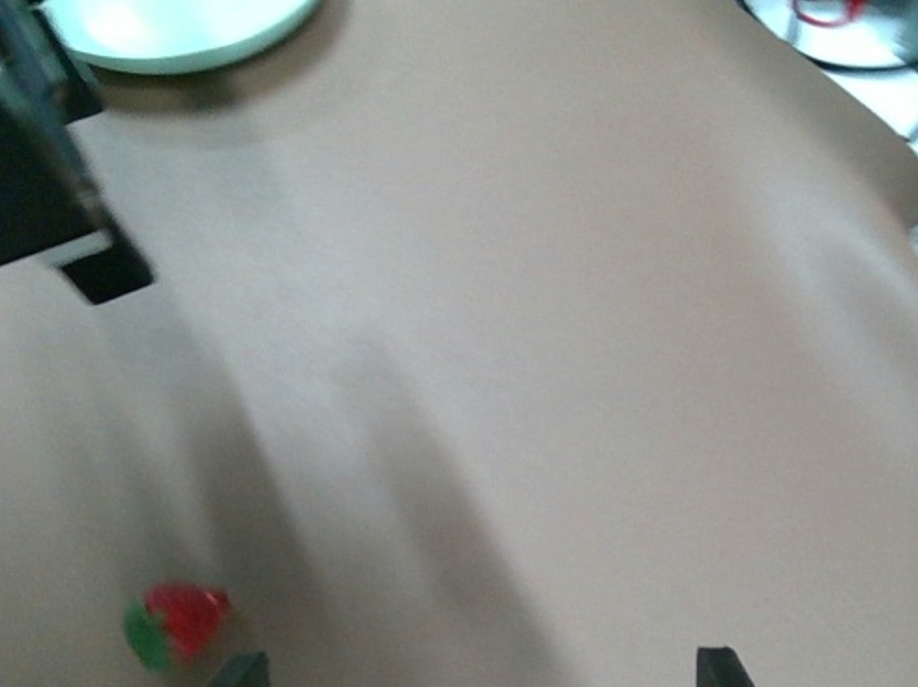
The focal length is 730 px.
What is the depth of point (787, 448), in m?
0.33
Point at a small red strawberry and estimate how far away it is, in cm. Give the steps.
Location: (173, 622)
Edge pixels: (139, 655), (205, 589)
Size in the image = √((205 − 139)² + (655 − 589)²) = 93 px
Real size ≈ 3.5 cm
Distance from the camera = focal length × real size / size in the image = 730 × 3.5 / 93 = 27.5 cm
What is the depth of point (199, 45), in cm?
40.7
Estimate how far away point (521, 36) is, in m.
0.44
